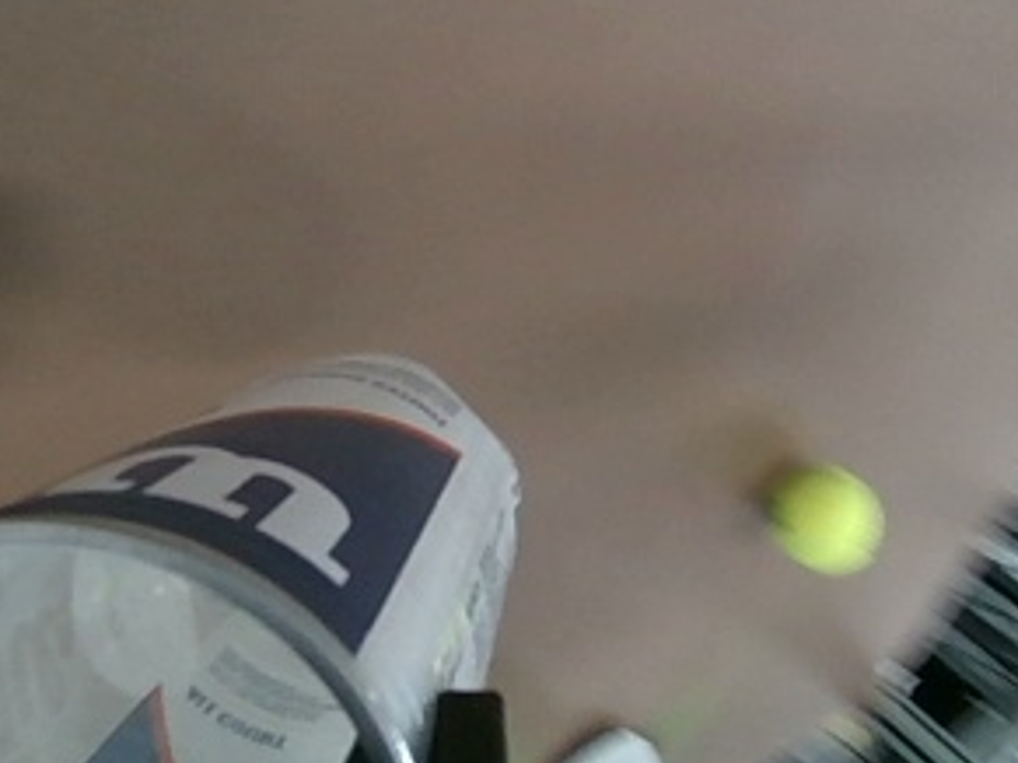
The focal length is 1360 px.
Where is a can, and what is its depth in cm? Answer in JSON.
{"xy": [138, 663], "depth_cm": 20.0}
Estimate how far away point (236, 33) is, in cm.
38.1
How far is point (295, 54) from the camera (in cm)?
40.1
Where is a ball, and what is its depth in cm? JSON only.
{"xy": [830, 523], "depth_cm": 87.4}
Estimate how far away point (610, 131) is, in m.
0.537
